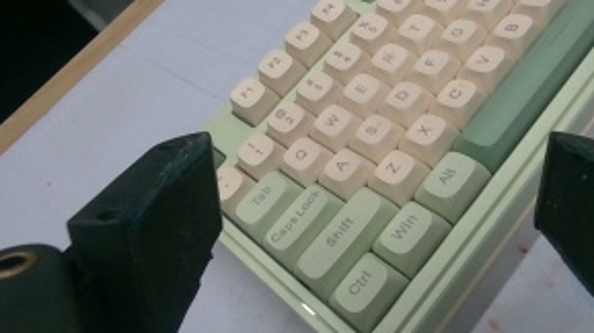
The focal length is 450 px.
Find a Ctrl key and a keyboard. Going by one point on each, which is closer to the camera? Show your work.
Ctrl key: at (366, 294), depth: about 14.0 cm
Keyboard: at (465, 52), depth: about 18.1 cm
Comparison: 14.0 < 18.1
Closer to the camera: Ctrl key
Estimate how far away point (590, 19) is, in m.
0.17
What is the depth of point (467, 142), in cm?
15.7
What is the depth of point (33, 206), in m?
0.28
